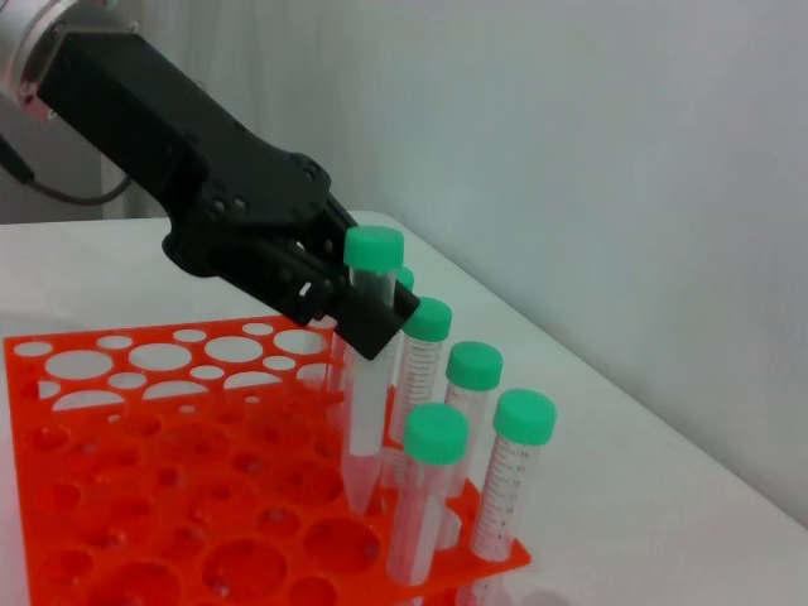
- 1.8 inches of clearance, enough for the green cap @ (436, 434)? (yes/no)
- yes
